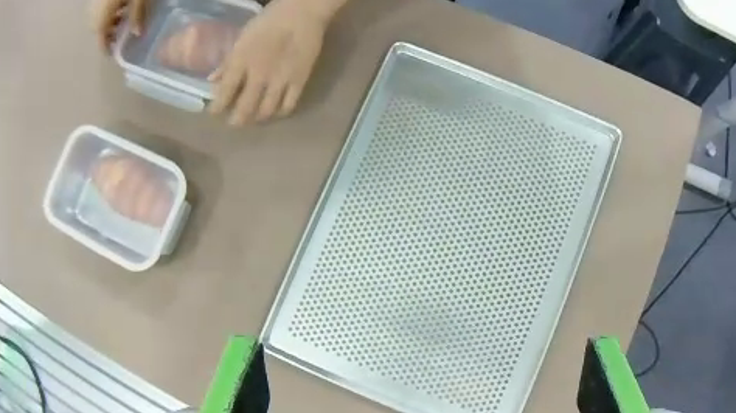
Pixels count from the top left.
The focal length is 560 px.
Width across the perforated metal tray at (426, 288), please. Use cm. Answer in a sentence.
The width across the perforated metal tray at (426, 288) works out to 30.8 centimetres.
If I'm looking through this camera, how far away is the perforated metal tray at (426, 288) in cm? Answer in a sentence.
The image puts the perforated metal tray at (426, 288) at a depth of 63.5 centimetres.
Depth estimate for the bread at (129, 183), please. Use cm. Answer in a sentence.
The depth of the bread at (129, 183) is 61.7 centimetres.
